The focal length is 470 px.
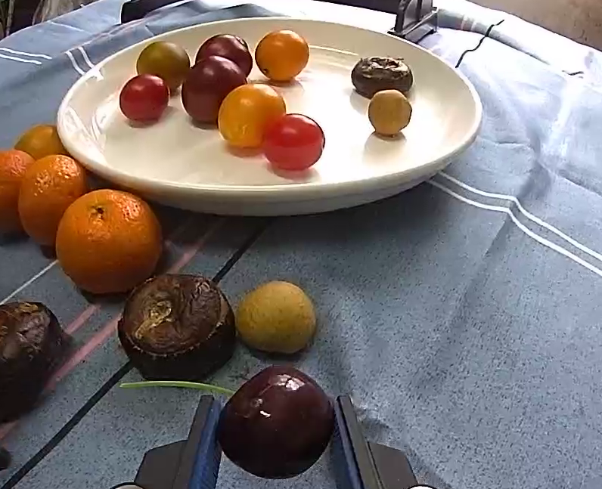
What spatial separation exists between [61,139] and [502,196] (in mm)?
239

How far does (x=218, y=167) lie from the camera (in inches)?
9.50

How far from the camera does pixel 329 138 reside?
0.268 metres

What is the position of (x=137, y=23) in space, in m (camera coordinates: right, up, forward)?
(-0.185, 0.263, 0.478)

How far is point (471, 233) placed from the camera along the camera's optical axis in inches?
8.52

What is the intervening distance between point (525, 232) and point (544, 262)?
2.2 centimetres

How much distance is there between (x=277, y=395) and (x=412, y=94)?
0.850 feet

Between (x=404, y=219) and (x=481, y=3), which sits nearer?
(x=404, y=219)

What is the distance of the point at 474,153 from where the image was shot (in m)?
0.275

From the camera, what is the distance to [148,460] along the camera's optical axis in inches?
3.52

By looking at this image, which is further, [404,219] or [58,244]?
[404,219]

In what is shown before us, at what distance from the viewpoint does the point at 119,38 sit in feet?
1.314

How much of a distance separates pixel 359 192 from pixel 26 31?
544 mm

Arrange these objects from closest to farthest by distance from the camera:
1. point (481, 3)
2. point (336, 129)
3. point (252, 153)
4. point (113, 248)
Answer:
1. point (113, 248)
2. point (252, 153)
3. point (336, 129)
4. point (481, 3)

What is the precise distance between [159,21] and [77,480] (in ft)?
1.496

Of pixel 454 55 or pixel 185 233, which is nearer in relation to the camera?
pixel 185 233

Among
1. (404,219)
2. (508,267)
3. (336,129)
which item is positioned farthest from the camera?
(336,129)

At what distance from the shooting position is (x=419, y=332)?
172mm

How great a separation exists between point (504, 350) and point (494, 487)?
2.28 inches

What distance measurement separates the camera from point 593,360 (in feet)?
0.534

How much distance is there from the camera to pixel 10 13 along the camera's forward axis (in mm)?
1439

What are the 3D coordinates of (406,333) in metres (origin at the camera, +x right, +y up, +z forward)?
(0.041, -0.034, 0.173)

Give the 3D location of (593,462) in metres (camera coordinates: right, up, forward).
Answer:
(0.107, -0.074, 0.130)
